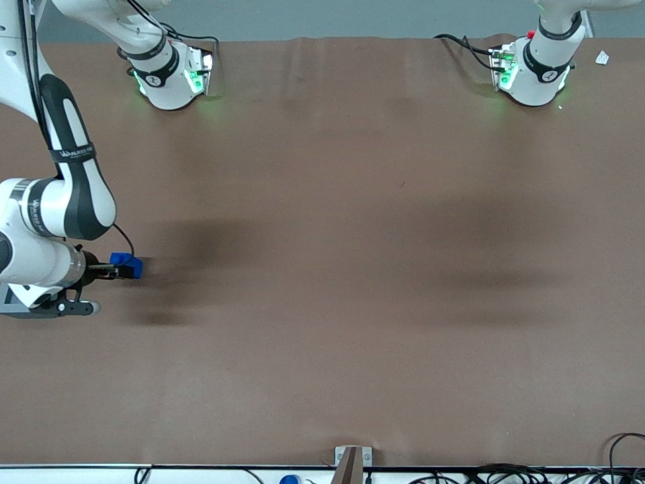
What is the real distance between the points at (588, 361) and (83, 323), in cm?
120.5
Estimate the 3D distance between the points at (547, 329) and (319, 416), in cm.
57.1
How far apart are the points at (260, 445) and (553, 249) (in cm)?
84.8
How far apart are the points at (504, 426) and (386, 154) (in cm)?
73.9
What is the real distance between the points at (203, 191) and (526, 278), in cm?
87.2
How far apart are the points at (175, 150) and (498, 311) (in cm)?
97.0
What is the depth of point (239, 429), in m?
0.988
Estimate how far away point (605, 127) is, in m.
1.246
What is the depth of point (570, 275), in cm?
109.9
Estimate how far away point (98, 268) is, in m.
0.884
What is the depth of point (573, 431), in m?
0.974
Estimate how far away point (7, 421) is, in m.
1.003
